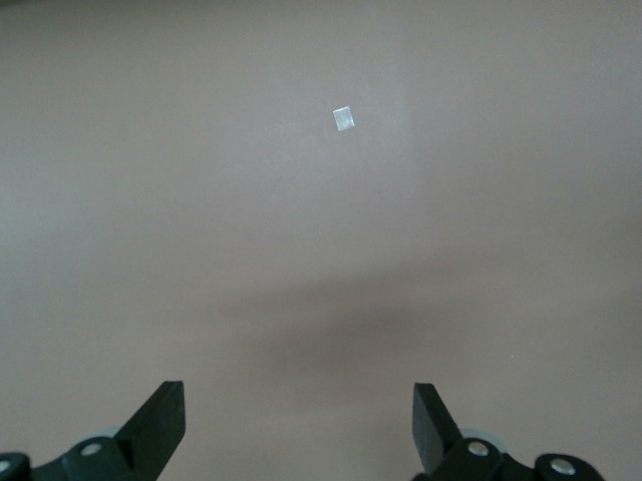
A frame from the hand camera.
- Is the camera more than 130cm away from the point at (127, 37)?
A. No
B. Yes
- A.
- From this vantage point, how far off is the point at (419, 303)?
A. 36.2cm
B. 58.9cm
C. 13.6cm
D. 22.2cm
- B.
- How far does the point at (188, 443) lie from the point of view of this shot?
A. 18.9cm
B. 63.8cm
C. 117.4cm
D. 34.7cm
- B.
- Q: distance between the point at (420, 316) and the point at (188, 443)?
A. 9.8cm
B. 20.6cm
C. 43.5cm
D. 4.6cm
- C.
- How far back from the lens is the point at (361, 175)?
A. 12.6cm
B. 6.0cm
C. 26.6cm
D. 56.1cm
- D.
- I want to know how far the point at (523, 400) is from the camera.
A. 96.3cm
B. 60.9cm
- B.
